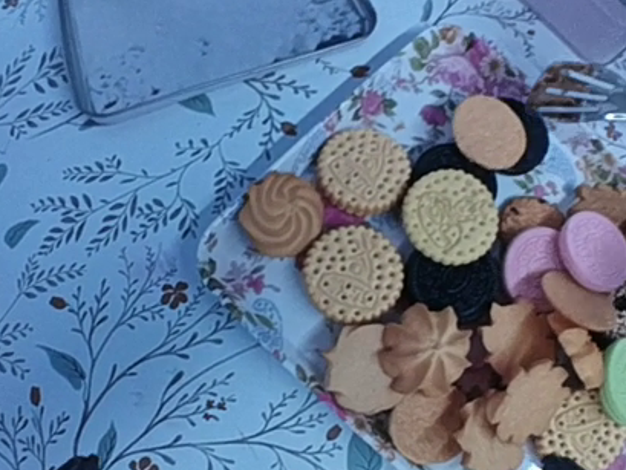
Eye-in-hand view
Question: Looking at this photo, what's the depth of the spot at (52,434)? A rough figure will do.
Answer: 0.23 m

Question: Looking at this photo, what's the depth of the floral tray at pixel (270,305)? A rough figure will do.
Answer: 0.25 m

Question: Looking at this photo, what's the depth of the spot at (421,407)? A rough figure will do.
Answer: 0.23 m

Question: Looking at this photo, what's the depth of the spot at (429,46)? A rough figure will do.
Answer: 0.29 m

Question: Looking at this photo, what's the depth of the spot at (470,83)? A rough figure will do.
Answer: 0.29 m

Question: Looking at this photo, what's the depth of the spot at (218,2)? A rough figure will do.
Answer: 0.30 m

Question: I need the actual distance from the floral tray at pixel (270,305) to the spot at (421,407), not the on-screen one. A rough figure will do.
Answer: 0.09 m

